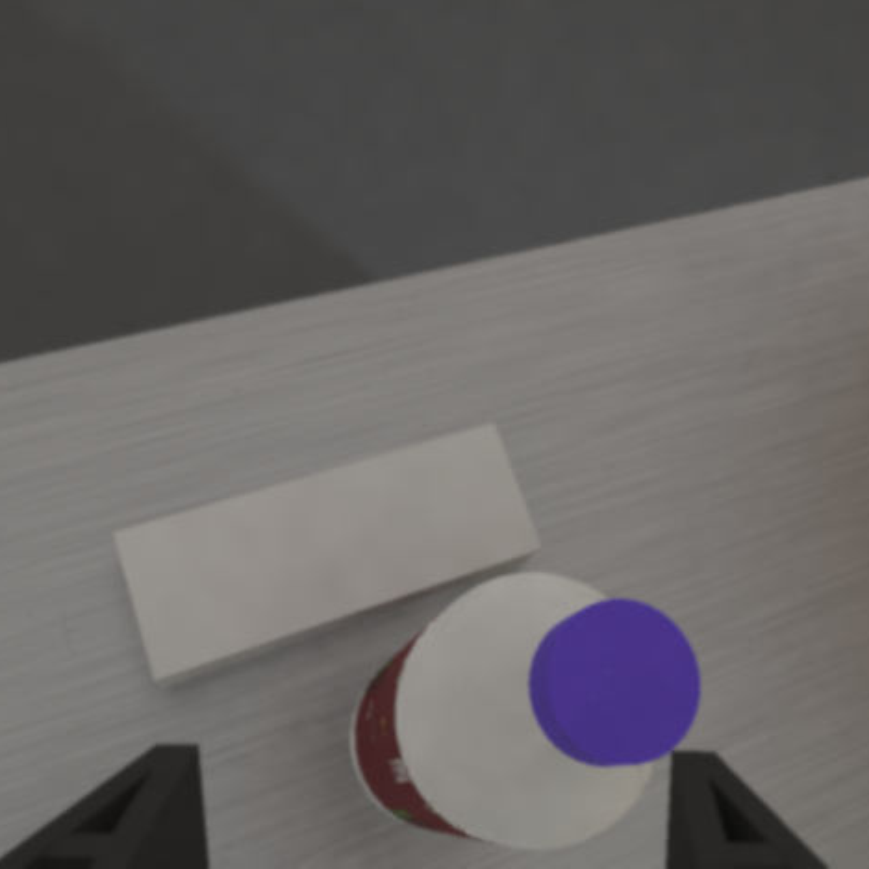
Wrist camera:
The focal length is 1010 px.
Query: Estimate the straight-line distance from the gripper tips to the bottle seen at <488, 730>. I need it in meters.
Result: 0.11
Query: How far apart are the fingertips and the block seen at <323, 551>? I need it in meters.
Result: 0.25
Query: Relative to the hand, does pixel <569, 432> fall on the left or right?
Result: right
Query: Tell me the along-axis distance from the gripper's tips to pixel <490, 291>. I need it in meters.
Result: 0.34
